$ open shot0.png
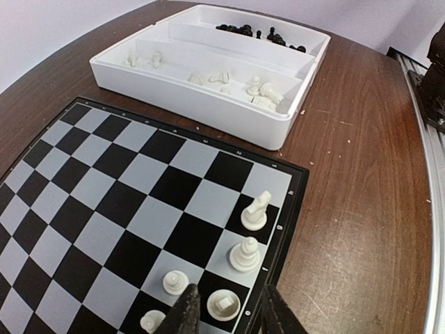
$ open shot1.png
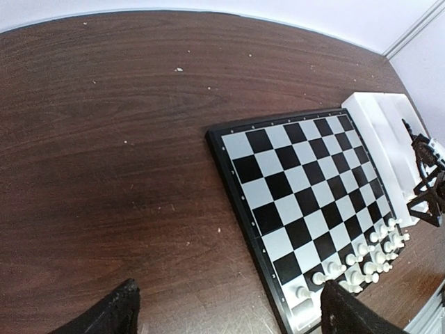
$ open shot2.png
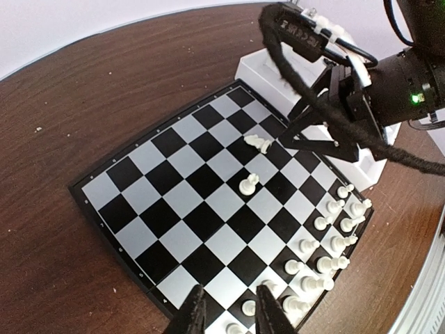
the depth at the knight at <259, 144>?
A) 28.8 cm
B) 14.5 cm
A
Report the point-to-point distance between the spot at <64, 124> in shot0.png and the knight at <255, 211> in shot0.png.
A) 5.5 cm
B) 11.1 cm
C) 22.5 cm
C
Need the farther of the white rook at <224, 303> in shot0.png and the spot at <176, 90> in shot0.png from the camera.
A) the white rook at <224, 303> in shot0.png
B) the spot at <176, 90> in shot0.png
B
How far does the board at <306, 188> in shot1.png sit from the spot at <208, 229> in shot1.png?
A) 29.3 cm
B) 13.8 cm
B
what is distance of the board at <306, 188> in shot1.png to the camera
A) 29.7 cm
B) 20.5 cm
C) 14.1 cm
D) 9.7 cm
A
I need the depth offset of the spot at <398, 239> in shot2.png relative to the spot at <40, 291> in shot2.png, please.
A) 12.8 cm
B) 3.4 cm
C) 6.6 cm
A
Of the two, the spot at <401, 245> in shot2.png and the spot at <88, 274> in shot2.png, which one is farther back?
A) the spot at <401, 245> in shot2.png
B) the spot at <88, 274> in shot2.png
A
